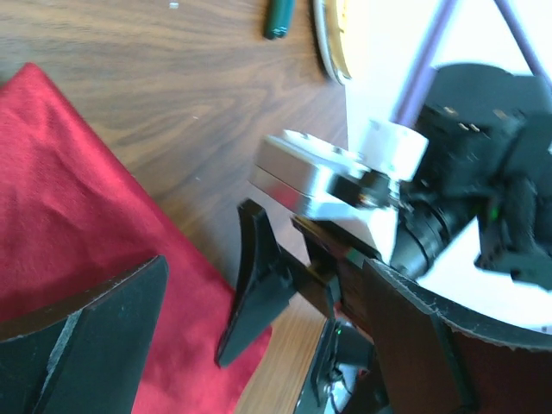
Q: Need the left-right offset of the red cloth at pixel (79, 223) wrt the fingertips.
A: 73 mm to the left
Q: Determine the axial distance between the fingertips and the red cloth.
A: 5 mm
